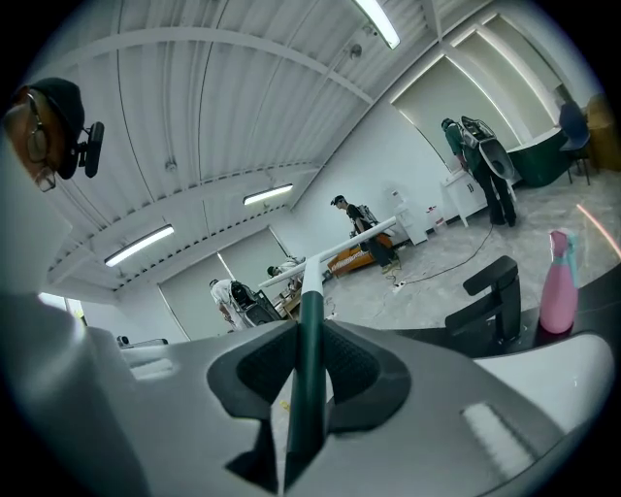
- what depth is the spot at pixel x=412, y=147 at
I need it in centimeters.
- ~204.7 cm
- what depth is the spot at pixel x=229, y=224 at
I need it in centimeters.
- ~353.3 cm
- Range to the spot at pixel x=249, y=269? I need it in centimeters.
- ~385.3 cm
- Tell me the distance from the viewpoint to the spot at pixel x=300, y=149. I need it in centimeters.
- ~257.4 cm
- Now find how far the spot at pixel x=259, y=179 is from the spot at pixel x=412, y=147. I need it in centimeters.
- ~288.5 cm
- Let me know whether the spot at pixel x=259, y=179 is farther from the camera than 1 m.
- Yes
